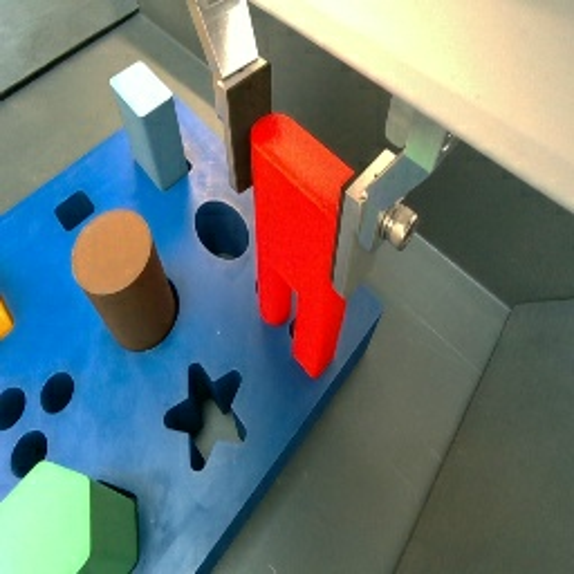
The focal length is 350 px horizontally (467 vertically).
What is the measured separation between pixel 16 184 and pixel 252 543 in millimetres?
319

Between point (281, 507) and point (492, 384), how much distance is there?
159 millimetres

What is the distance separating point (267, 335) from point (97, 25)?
1.268ft

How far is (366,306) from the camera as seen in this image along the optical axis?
22.5 centimetres

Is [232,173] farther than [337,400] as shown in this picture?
No

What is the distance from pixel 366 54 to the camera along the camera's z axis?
7.4 cm

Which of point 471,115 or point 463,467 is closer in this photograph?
point 471,115

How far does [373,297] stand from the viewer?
8.97 inches

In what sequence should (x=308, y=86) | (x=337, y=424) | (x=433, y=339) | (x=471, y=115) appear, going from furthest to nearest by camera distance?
(x=308, y=86) → (x=433, y=339) → (x=337, y=424) → (x=471, y=115)

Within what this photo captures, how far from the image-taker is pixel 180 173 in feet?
0.867

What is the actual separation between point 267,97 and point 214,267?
4.33 inches

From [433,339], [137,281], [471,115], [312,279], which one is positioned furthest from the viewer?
[433,339]

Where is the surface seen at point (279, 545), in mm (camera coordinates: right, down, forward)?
(-1, 120, 215)

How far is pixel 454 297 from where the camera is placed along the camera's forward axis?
0.939ft

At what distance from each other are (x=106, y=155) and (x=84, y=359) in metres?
0.130

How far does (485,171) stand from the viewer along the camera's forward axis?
10.00 inches

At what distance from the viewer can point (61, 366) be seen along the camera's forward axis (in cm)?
20.6

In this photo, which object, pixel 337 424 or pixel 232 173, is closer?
pixel 232 173

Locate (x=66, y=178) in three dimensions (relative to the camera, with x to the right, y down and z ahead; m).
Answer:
(-0.163, -0.062, 0.264)

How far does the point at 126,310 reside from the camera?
0.180m

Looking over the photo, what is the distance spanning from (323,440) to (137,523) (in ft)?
0.398

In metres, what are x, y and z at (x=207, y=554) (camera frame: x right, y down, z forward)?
(-0.036, 0.099, 0.170)

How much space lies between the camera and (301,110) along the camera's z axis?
0.343 metres
